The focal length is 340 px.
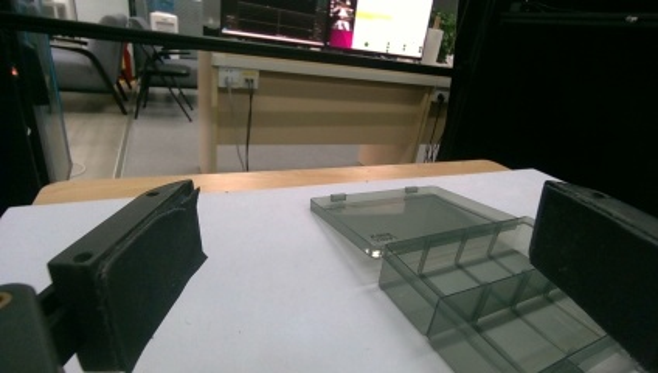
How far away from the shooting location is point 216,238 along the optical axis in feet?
1.098

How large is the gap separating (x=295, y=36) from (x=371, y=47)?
0.429 m

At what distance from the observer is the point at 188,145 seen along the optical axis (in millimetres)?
2529

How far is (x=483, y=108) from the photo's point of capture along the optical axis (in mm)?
1217

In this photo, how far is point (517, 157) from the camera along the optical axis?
1.086 meters

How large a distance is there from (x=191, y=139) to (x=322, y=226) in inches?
100.27

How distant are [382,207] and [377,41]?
168.2cm

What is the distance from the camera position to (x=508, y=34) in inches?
44.16

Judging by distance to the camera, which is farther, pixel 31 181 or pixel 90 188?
pixel 31 181

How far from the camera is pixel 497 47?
1.160 meters

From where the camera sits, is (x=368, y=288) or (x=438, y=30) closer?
(x=368, y=288)

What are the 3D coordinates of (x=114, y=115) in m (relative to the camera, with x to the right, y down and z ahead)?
(-1.885, -0.618, 2.946)

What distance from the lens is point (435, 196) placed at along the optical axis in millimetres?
490

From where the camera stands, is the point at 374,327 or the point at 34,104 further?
the point at 34,104

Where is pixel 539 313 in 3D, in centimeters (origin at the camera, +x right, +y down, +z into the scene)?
(18.7, 11.3, 29.5)

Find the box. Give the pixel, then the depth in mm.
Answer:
(481, 286), 253 mm

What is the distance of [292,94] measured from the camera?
156.9 cm

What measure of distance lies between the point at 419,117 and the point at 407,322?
1.683 m
